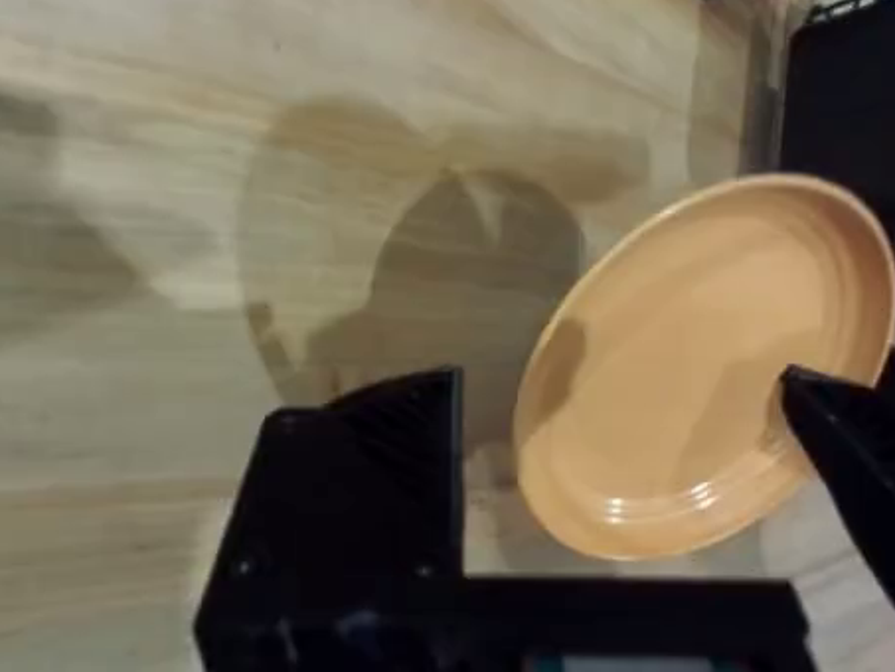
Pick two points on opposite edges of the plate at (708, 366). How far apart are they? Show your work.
Real size ≈ 17.0 cm
Opposite edges: (570, 547), (832, 183)
Size in the image = √((832 − 570)² + (547 − 183)²) = 448 px
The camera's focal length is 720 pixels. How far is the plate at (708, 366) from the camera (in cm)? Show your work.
Depth = focal length × real size / size in the image = 720 × 17.0 / 448 = 27.3 cm
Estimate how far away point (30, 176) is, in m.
0.247
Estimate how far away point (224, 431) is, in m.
0.298
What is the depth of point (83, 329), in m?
0.261
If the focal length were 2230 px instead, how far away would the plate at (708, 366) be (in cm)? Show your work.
Depth = focal length × real size / size in the image = 2230 × 17.0 / 448 = 84.6 cm
